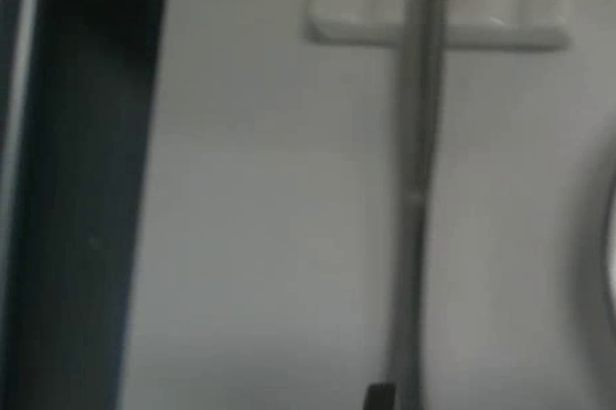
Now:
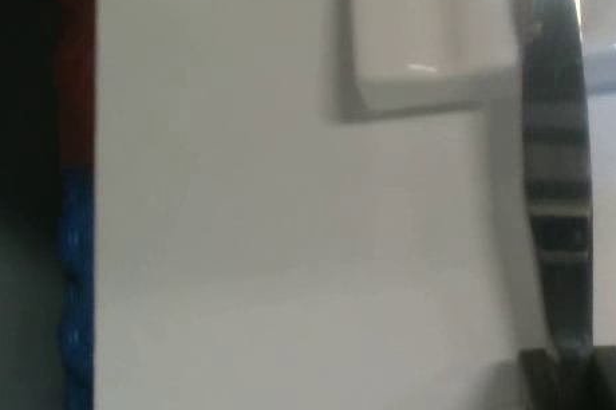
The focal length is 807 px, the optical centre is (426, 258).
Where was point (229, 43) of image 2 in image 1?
out of view
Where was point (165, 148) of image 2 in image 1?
[200, 43]
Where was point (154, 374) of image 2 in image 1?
[174, 183]
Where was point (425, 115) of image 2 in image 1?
[357, 47]
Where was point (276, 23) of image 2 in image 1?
out of view
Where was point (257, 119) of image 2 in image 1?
[256, 33]
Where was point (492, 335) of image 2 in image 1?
[372, 196]
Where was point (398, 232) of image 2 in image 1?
[328, 120]
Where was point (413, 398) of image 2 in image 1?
[319, 226]
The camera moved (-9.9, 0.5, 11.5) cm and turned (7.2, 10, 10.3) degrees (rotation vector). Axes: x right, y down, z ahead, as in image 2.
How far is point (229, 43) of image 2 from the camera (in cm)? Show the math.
Same point in image 1: out of view, so can't triangulate
Depth ≈ 22.9 cm
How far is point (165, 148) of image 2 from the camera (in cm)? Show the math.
Same point in image 1: (200, 43)
Lens distortion: small
Corrected for the turn = (200, 43) rotated by (-7.2, -10, -10.3) degrees = (18, 196)
Disparity in x = 18 - 165 = -147 px
Pixels from centre = 18 - 426 = -408 px
Depth = (focal length * move right - pixels from centre * move ahead) / disparity = (807 * (-9.9) - (-408) * 11.5) / (-147) = (-7989.3 - (-4692)) / (-147) = -3297.3 / (-147) = 22.4 cm
